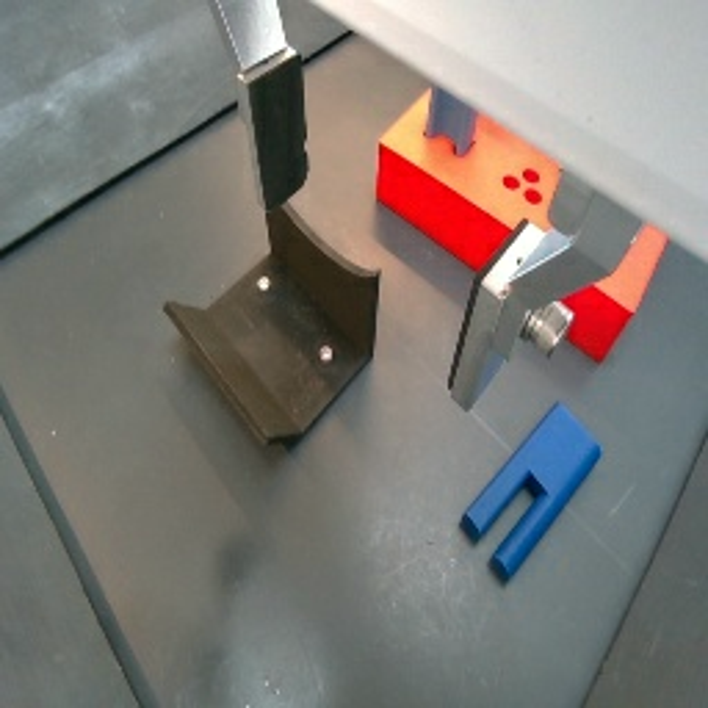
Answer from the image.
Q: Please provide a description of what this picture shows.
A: Two metallic gripper fingers extend over a dark grey surface that holds a black curved bracket fastened with two screws, a blue two-pronged piece, and a red block with holes in its top.
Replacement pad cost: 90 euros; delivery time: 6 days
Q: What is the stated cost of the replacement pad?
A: The stated cost of the replacement pad is 90 euros.
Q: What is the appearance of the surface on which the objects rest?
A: A flat, dark grey surface
Q: Quick check: how far is the fixture at [280, 338] from point [37, 454] (inches)? Round it. Leave out the unit.
A: 7
Q: What distance is the fixture at [280, 338] from the camera at (inches)? Round it. Leave out the unit.
A: 13
Q: So which is further, point [703, 316] or point [37, 454]?
A: point [703, 316]
Q: More than 11 inches between the camera and point [197, 289]? Reply YES or NO.
A: YES
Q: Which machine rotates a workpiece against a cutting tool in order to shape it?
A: A lathe
